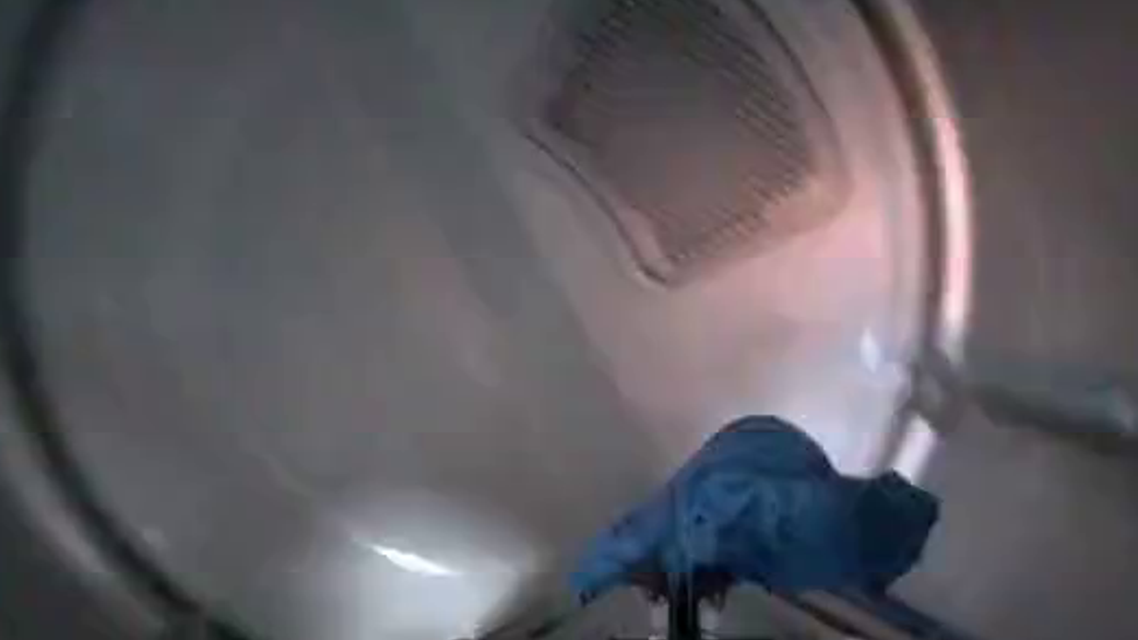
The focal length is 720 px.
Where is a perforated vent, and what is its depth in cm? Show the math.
Position in the image: (682, 116)
Endpoints: (592, 185), (776, 37)
Size in the image = √((776 − 592)² + (185 − 37)²) = 236 px
Physical size ≈ 16.0 cm
Depth = focal length × physical size / size in the image = 720 × 16.0 / 236 = 48.8 cm
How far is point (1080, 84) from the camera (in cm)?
40.8
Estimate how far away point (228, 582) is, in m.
0.483
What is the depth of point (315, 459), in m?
0.500
